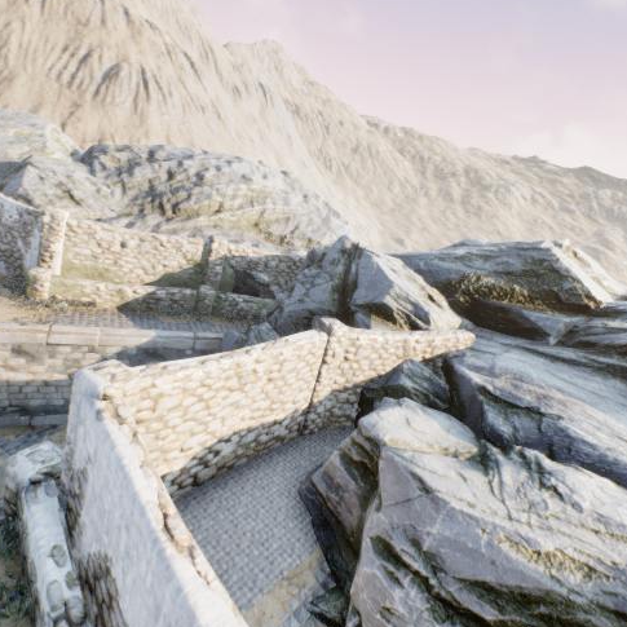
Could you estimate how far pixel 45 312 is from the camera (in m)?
14.4

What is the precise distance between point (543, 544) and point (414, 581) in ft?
5.53

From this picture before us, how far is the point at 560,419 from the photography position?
31.8 ft

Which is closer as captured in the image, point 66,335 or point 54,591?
point 54,591

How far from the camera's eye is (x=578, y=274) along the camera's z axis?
1692 centimetres

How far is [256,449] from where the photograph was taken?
1029cm

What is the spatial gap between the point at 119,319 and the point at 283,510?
980cm

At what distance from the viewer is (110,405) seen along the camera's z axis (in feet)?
19.4

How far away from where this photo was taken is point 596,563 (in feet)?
17.3

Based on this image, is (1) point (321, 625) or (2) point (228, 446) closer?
(1) point (321, 625)

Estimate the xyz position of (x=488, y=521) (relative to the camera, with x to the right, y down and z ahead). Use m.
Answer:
(2.32, 2.73, 5.73)

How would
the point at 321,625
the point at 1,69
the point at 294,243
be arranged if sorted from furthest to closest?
the point at 1,69 → the point at 294,243 → the point at 321,625

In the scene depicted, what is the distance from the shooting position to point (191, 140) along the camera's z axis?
166 feet

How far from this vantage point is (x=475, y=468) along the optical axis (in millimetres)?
8015

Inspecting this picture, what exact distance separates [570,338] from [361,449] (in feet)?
34.9

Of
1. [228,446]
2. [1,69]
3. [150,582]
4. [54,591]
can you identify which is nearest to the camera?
[150,582]

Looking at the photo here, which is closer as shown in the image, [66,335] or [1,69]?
[66,335]

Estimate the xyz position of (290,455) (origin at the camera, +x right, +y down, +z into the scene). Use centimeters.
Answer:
(-59, 354, 1077)

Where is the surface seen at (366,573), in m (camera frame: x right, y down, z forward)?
(0.71, 3.42, 5.81)

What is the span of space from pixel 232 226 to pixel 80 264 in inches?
346

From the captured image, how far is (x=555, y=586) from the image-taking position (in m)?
5.13

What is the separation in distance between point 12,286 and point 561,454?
694 inches

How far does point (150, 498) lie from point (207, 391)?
10.9 ft
